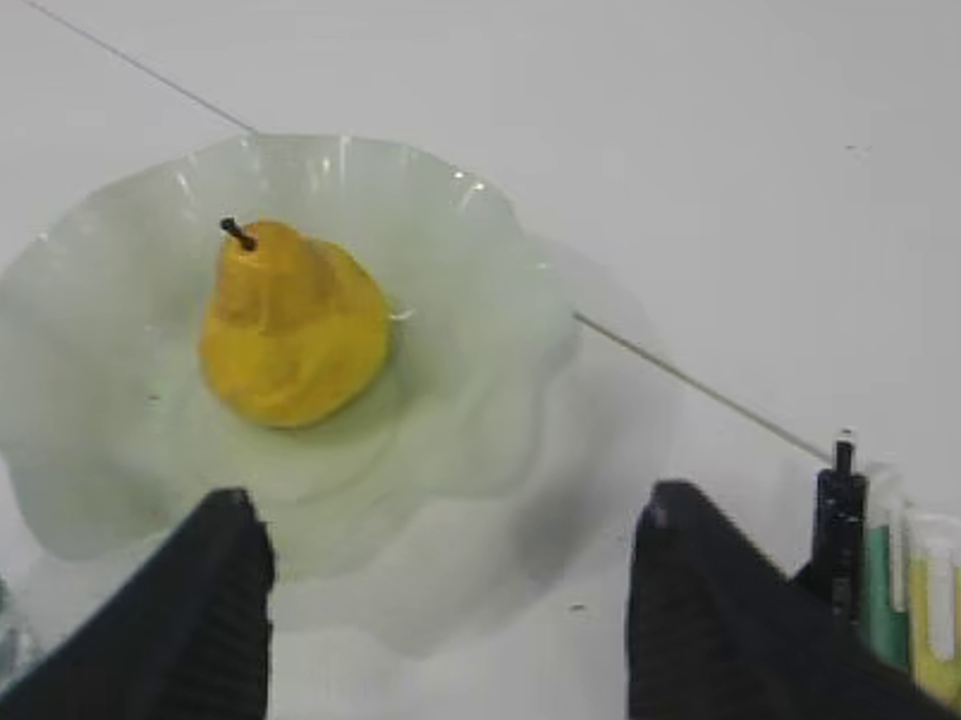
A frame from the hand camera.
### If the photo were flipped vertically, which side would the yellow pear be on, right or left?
Left.

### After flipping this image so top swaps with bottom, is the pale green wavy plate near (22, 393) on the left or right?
Left.

